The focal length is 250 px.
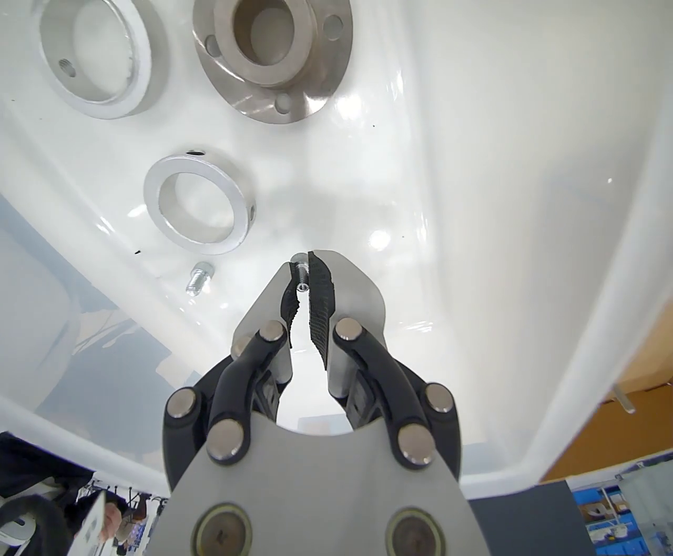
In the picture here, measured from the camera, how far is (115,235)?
0.478 ft

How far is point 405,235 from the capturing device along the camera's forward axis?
14.1cm

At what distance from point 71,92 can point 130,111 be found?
2.4 centimetres

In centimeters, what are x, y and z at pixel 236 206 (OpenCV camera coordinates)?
(-4.1, -2.9, 11.7)

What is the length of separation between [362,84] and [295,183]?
51 millimetres

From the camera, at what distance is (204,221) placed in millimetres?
139

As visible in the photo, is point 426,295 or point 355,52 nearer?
point 355,52

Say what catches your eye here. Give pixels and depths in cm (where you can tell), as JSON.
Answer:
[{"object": "flange", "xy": [312, 78], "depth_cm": 9.0}, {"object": "screw", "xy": [301, 274], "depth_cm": 12.3}, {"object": "large ring", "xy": [143, 69]}]

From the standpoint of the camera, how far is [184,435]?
0.206 ft

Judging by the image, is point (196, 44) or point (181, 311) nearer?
point (196, 44)

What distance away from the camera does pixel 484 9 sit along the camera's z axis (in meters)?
0.081

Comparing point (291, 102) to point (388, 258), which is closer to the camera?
point (291, 102)

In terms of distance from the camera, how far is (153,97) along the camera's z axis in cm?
10.2

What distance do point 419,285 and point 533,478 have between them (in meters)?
0.108

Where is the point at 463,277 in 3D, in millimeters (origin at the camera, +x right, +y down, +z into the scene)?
(89, 5, 158)

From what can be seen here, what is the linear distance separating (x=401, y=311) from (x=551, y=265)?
0.098m

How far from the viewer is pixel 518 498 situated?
63.0 centimetres

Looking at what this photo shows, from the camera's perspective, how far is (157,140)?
11.3 centimetres
